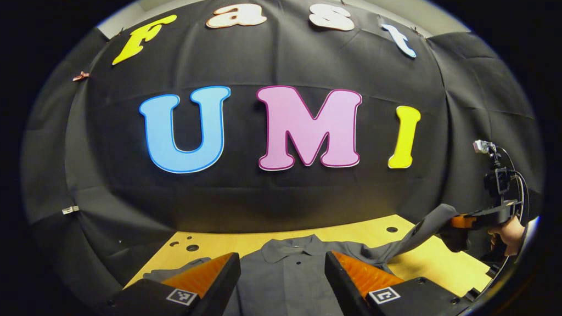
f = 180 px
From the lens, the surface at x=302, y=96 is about 54.6 centimeters away.
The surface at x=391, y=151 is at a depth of 61.7 centimeters.
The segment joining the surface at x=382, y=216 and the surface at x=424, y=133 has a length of 50.0 centimeters.
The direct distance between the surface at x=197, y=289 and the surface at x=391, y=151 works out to 75.3 centimeters.
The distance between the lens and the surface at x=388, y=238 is 53.7 centimeters.
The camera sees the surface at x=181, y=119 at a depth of 51.2 centimeters.
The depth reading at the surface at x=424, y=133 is 61.6 centimeters.
